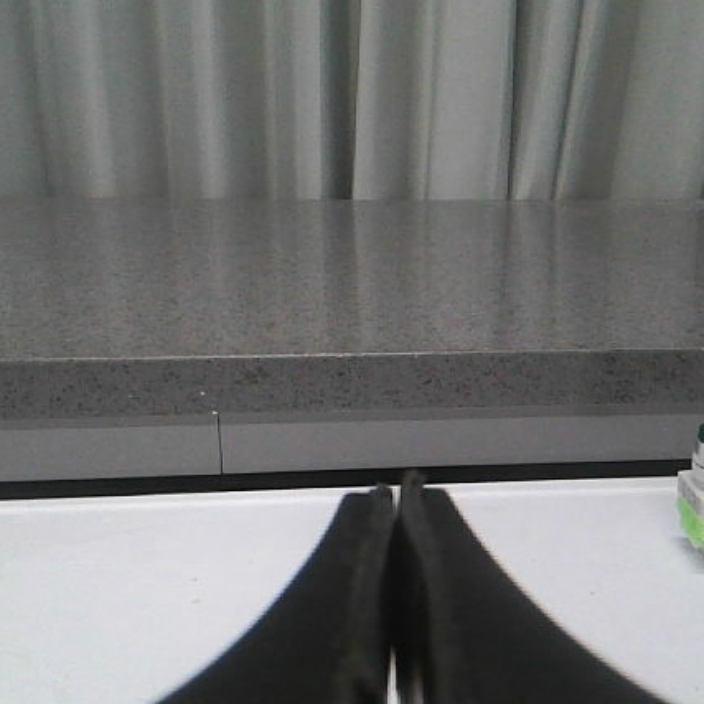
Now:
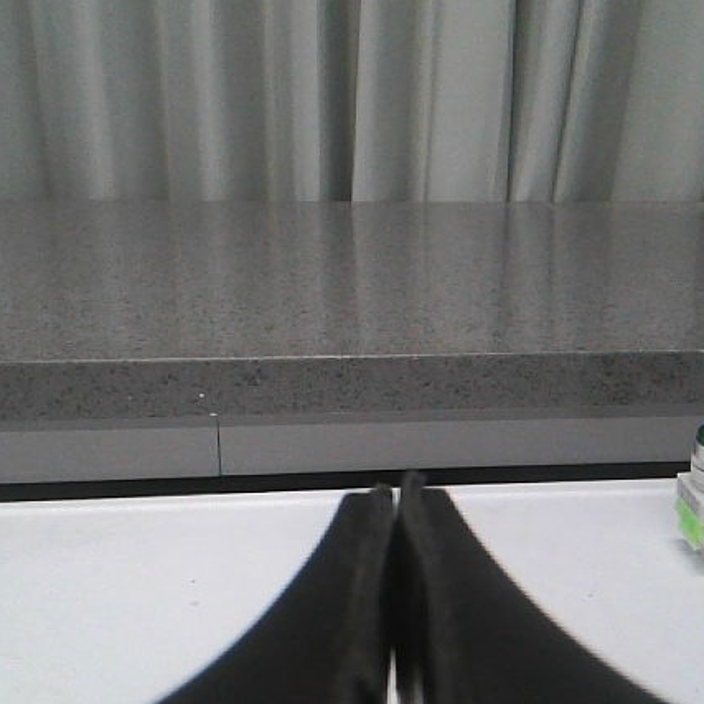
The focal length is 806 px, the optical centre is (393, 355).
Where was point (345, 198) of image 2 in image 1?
[346, 196]
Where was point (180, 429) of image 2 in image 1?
[181, 427]
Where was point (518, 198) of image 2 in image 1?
[519, 196]
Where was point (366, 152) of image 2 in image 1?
[366, 150]
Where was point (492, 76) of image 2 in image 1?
[492, 74]
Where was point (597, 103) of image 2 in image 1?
[597, 101]
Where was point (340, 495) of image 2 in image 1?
[341, 494]
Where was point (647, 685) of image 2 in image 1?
[649, 682]
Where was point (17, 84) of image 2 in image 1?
[16, 83]
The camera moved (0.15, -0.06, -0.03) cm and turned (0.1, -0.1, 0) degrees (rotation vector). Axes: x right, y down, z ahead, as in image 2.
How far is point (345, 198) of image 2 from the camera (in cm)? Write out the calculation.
In image 1: (346, 196)
Lens distortion: small
Corrected for the turn = (346, 196) rotated by (-0.1, 0.1, 0) degrees = (347, 197)
Parallax in x = 347 - 345 = 2 px, too small to triangulate
Depth ≈ 115.7 cm
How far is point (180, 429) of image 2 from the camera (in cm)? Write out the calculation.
In image 1: (181, 427)
Lens distortion: small
Corrected for the turn = (181, 427) rotated by (-0.1, 0.1, 0) degrees = (182, 428)
Parallax in x = 182 - 180 = 2 px, too small to triangulate
Depth ≈ 52.3 cm
